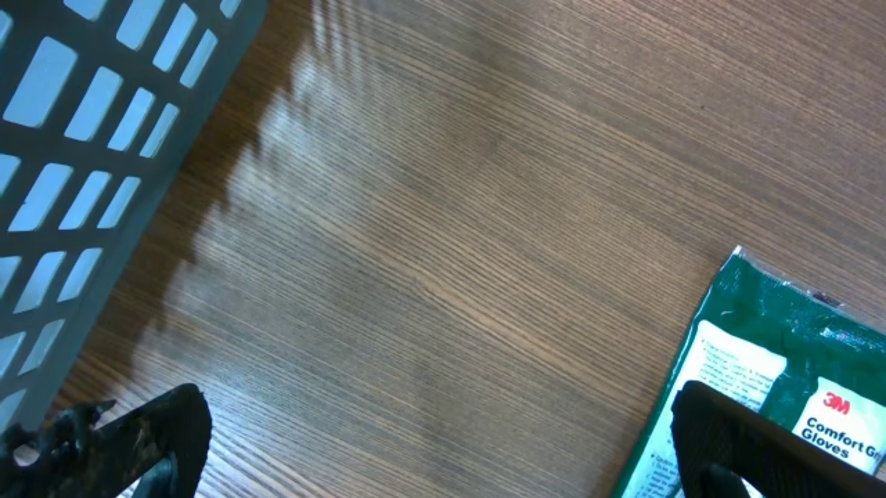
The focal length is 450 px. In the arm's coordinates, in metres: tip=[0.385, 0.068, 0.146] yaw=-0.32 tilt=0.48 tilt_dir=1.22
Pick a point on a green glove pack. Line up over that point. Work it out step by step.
Green glove pack: at (777, 347)
Spot straight below the gripper: (438, 316)
Offset right in the picture ≈ 0.190 m
Offset up in the picture ≈ -0.017 m
Picture right, in the arm's axes = (cos(yaw), sin(yaw)) = (cos(-0.32), sin(-0.32)) = (0.949, -0.315)
Picture up, in the arm's axes = (-sin(yaw), cos(yaw)) = (0.315, 0.949)
Move = offset right × picture right + offset up × picture up = 0.190 × (0.949, -0.315) + (-0.017) × (0.315, 0.949) = (0.175, -0.076) m
Goal = tip + move = (0.385, 0.068) + (0.175, -0.076) = (0.560, -0.008) m
Distance to move = √(0.175² + (-0.076)²) = 0.191 m
Lined up to begin with (within 0.02 m)? 0.191 ≥ 0.02, so no
